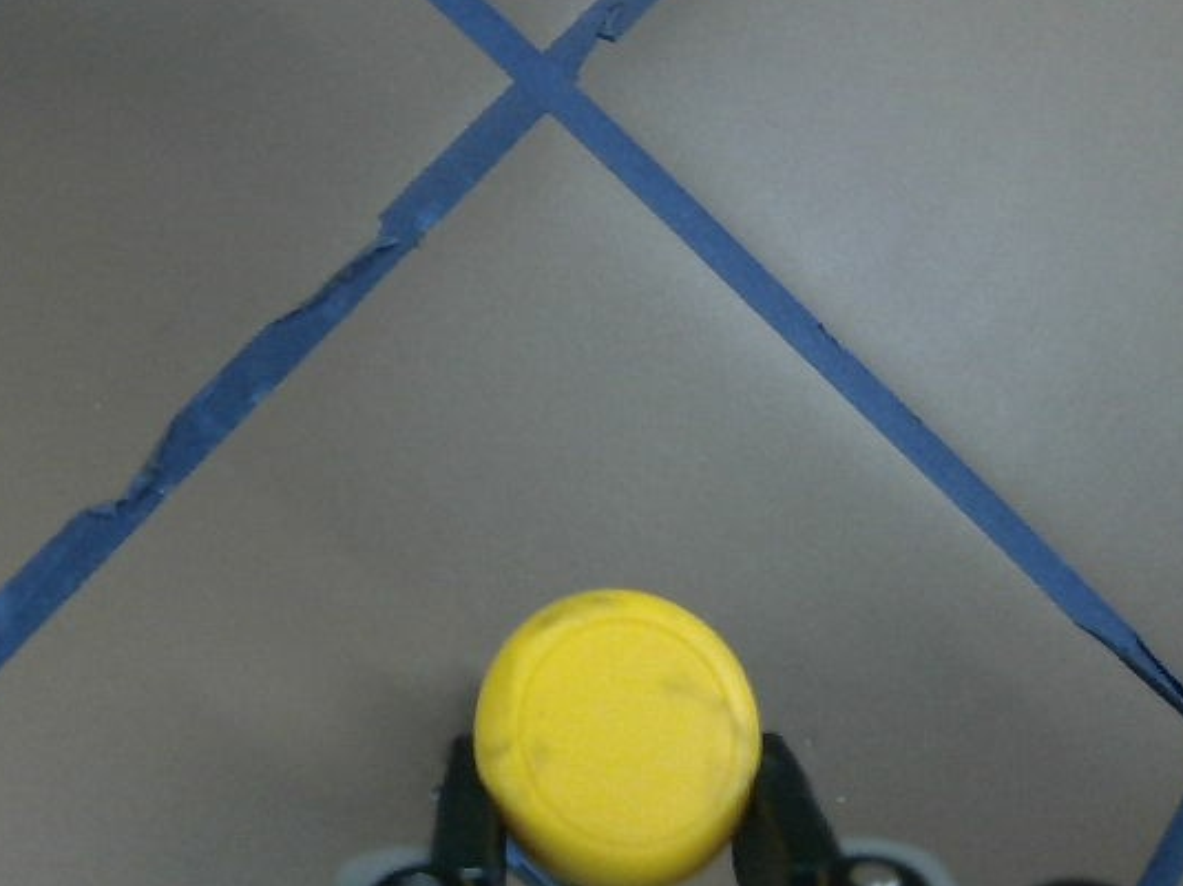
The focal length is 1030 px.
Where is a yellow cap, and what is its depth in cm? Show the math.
Position in the image: (615, 710)
Endpoints: (476, 741), (759, 741)
Size in pixels = 759 - 476 = 283 px
Physical size ~ 4.1 cm
Distance = focal length * physical size / size in pixels = 1030 * 4.1 / 283 = 14.9 cm
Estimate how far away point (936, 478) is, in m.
0.25
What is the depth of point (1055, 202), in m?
0.27
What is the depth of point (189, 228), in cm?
20.7
